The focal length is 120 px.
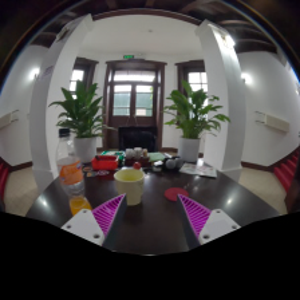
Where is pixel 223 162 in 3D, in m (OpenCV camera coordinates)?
(0.864, 0.160, 1.203)

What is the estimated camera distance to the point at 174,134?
3.774 meters

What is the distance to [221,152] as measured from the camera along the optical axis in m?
1.224

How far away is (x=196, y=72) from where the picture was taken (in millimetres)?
3038

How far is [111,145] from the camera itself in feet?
12.600

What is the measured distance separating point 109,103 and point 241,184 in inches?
164.26

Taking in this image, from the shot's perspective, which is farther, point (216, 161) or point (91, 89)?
point (216, 161)

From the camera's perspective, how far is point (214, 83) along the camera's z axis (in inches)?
47.72

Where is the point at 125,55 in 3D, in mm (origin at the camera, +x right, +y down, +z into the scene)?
(-852, -3127, 2868)

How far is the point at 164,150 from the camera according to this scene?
3.855 metres

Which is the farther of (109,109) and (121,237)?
(109,109)

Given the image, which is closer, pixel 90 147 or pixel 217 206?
pixel 217 206

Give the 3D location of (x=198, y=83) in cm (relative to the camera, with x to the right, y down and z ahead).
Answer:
(155.0, -211.6, 310.3)

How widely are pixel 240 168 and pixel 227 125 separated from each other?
0.669 m

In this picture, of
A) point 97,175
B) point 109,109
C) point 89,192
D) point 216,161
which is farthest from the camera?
point 109,109

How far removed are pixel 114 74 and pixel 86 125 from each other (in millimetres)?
3746

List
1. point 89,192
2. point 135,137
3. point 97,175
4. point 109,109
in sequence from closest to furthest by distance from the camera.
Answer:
point 89,192
point 97,175
point 135,137
point 109,109

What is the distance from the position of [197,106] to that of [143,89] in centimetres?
338.1

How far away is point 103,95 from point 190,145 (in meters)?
3.443

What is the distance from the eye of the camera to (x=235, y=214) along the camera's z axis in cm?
24.8

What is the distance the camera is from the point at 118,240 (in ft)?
0.648

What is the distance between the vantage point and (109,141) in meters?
3.797

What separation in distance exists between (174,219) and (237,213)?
0.715ft
